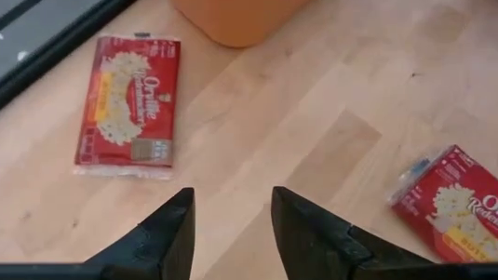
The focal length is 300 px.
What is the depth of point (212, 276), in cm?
29.1
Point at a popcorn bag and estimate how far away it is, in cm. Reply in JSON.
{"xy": [126, 132], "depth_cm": 32.7}
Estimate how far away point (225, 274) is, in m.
0.291
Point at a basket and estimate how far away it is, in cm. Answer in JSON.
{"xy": [239, 9], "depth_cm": 30.5}
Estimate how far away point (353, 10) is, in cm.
39.2
